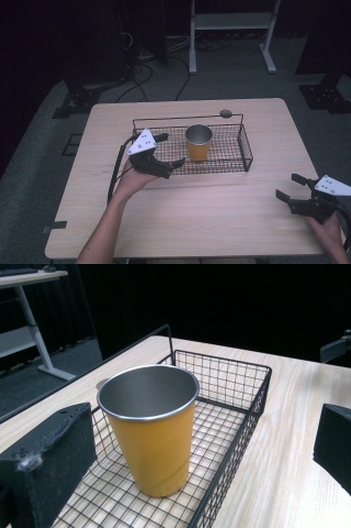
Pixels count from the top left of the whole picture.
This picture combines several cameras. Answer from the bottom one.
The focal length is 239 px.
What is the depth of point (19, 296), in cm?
160.4
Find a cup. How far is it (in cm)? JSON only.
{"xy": [148, 427], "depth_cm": 17.1}
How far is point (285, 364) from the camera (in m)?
0.473
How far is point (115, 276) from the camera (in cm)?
137.5
